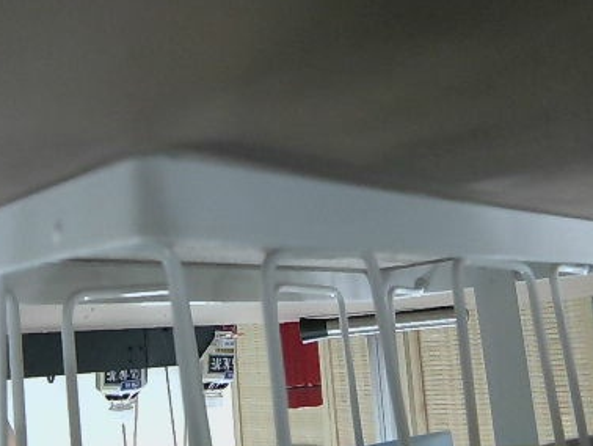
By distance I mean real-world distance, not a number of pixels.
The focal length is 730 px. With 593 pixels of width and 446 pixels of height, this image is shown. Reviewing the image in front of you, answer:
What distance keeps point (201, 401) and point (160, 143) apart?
61 millimetres

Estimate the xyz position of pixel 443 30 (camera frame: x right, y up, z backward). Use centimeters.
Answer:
(1.7, 2.2, -8.3)

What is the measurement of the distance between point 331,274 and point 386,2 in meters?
0.264

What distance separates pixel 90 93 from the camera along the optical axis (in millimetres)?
92

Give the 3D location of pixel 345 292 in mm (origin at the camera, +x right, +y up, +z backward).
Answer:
(23, -33, -344)

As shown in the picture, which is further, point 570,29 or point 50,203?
point 50,203

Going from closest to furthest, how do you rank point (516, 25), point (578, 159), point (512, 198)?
point (516, 25)
point (578, 159)
point (512, 198)

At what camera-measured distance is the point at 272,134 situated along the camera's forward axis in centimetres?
11.8

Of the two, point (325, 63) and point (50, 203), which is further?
point (50, 203)

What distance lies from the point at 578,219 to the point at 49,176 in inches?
6.68

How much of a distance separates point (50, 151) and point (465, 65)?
0.065m

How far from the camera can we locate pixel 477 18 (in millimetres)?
81

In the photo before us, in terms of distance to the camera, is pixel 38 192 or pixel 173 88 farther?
pixel 38 192

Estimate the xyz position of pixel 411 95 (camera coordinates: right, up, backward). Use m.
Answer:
(0.016, 0.018, -0.105)

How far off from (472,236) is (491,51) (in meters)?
0.103

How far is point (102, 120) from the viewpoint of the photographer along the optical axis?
0.103m

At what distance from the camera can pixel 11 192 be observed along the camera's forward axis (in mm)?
140

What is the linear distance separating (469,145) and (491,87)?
0.104 feet

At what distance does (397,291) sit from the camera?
34.2 centimetres

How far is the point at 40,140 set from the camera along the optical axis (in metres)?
0.110

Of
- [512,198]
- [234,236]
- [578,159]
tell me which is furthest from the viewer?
[512,198]

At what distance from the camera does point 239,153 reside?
0.126 metres

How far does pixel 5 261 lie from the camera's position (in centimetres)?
14.8
